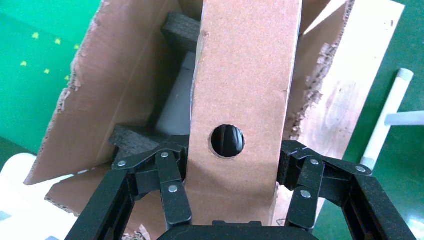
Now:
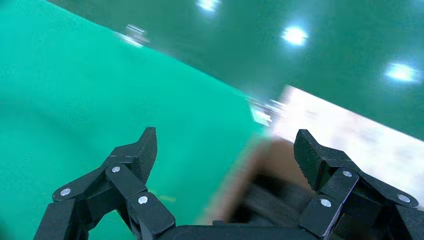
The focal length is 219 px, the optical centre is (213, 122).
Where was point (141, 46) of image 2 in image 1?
out of view
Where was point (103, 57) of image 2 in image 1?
out of view
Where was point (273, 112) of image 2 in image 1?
out of view
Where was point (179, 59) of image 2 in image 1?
out of view
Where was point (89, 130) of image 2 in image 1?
out of view
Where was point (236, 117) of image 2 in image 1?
out of view
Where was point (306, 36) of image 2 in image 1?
out of view
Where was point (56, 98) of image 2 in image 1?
out of view
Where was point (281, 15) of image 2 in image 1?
out of view
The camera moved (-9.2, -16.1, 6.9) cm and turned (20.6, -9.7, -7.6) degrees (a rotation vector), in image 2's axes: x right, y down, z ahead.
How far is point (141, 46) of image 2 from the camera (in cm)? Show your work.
Match in image 1: out of view, so can't triangulate
Estimated depth ≈ 68.8 cm
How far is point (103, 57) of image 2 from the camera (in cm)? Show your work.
Match in image 1: out of view, so can't triangulate
Estimated depth ≈ 70.5 cm
